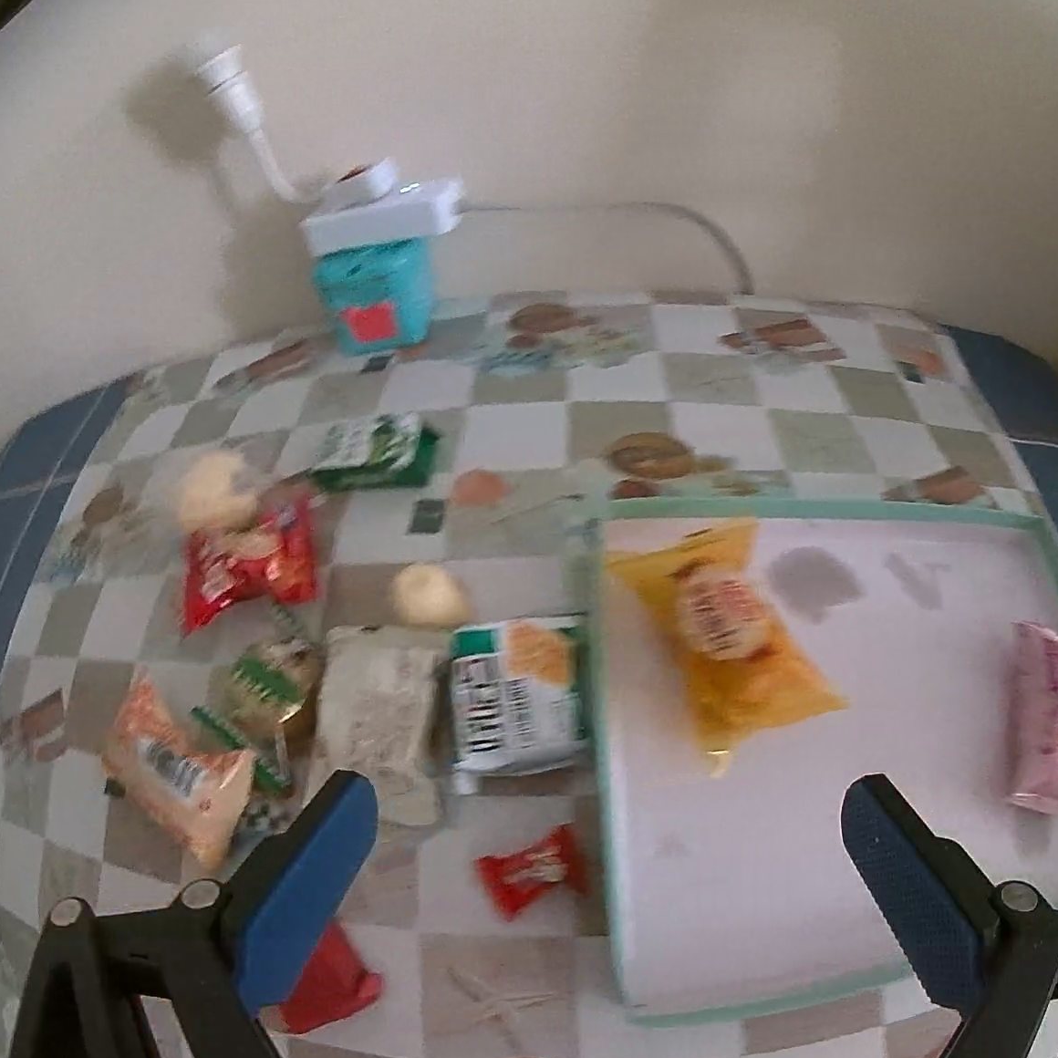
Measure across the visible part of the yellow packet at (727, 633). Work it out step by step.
Real size ≈ 8.8 cm
Edge pixels: (680, 541), (775, 727)
Size in pixels = √((775 − 680)² + (727 − 541)²) = 209 px
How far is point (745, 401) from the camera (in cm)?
35.4
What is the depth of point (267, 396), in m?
0.36
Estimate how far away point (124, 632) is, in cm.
25.8
